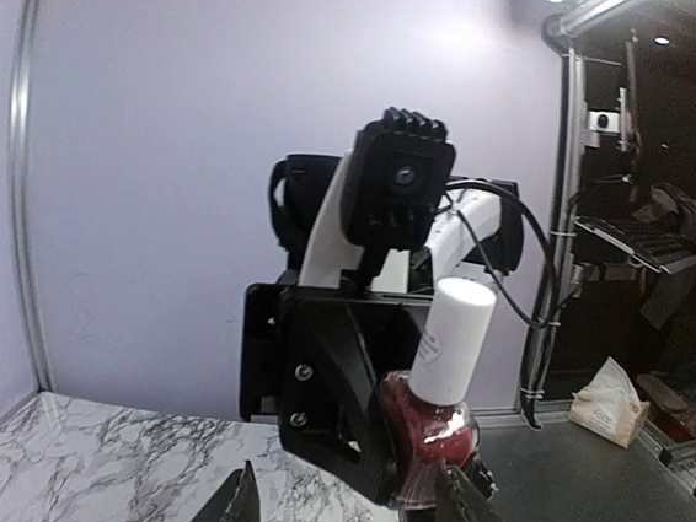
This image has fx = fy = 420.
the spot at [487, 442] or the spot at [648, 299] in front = The spot at [487, 442]
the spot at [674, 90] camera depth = 94.7 cm
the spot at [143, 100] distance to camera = 61.9 cm
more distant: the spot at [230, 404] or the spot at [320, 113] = The spot at [230, 404]
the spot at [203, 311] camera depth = 70.0 cm
